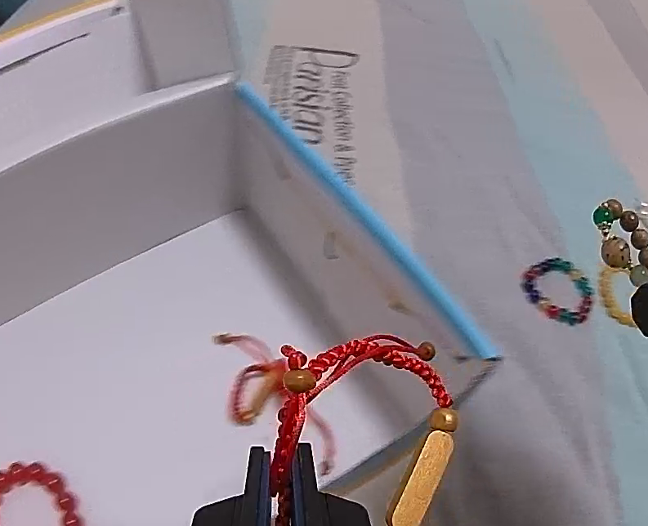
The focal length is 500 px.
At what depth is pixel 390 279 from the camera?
0.803ft

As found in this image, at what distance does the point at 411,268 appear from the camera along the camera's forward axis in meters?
0.226

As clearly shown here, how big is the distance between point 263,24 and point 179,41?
280 millimetres

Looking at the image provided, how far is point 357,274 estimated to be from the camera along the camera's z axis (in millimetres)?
275

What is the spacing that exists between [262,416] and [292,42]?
1.558 ft

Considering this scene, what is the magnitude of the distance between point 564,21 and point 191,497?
90.7cm

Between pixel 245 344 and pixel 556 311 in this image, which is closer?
pixel 245 344

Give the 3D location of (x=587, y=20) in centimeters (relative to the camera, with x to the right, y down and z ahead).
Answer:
(49.6, -47.1, 77.2)

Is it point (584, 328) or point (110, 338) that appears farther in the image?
point (584, 328)

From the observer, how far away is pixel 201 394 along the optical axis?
0.297 m

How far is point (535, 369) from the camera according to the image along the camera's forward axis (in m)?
0.334

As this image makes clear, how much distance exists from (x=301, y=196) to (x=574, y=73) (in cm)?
56.8

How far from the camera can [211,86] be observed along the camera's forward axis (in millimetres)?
296

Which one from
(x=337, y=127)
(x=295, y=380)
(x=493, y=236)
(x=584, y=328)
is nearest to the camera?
(x=295, y=380)

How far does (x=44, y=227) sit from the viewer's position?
0.937 feet

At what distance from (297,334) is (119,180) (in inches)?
6.07

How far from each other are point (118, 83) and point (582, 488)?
53.8 centimetres

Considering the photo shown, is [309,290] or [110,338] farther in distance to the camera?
[309,290]

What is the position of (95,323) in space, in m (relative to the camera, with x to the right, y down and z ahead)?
(-0.157, 0.038, 0.320)

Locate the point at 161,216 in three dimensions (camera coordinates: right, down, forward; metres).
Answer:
(-0.115, -0.036, 0.346)

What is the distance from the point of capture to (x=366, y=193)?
0.420m

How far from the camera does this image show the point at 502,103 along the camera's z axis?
54.7 cm

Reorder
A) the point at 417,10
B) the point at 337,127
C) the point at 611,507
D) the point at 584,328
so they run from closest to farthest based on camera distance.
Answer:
the point at 611,507 < the point at 584,328 < the point at 337,127 < the point at 417,10
